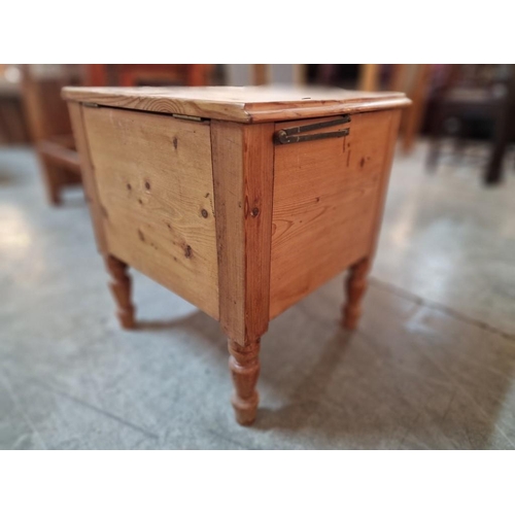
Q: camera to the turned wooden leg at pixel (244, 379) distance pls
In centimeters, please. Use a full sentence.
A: Along the camera's viewing axis, the turned wooden leg at pixel (244, 379) is 89.5 centimeters out.
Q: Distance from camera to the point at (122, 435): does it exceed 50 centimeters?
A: yes
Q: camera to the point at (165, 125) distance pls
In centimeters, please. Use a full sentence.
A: In this image, the depth of the point at (165, 125) is roughly 78.1 centimeters.
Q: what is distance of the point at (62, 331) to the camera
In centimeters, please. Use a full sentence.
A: The point at (62, 331) is at a depth of 121.8 centimeters.
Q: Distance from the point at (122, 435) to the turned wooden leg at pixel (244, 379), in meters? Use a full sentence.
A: The Euclidean distance from the turned wooden leg at pixel (244, 379) to the point at (122, 435) measures 0.256 meters.
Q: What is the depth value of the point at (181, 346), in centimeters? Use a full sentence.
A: From the viewpoint of this photo, the point at (181, 346) is 117.1 centimeters away.
